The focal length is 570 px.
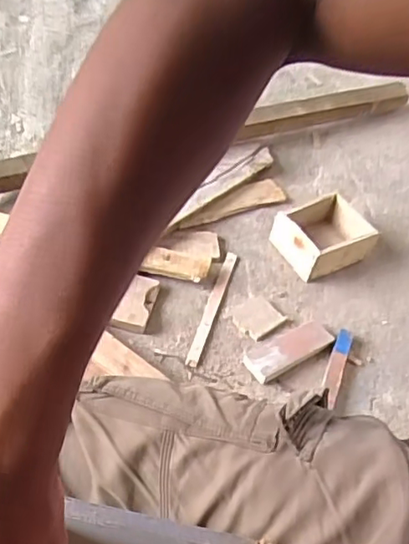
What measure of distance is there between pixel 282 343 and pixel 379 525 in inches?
20.85

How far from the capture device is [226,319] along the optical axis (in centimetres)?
97.2

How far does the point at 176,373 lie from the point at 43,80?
83.3cm

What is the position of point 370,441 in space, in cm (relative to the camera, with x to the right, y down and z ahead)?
(13.6, 14.3, 47.3)

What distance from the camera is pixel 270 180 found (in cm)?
123.4

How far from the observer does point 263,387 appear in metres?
0.890

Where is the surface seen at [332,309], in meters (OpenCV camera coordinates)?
(0.213, 0.076, 1.024)

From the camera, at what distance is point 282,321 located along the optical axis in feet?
3.244

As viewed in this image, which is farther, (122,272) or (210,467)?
(210,467)

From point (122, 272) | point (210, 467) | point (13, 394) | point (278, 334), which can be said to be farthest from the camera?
point (278, 334)

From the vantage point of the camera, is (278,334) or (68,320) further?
(278,334)

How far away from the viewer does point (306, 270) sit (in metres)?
1.054

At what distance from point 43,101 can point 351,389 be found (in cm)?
90.8

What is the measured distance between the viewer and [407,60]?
0.926 feet

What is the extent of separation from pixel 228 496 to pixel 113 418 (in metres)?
0.126

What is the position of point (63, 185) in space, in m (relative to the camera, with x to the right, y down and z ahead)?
(-0.056, -0.031, 0.230)

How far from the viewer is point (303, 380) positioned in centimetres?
91.7

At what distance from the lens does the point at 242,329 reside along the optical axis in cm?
96.0

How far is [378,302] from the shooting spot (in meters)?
1.060

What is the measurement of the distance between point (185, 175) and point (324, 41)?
8.1cm

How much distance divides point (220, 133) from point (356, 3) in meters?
0.073

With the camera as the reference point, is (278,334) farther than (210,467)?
Yes

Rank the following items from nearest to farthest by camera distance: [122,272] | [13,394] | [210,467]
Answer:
[13,394], [122,272], [210,467]
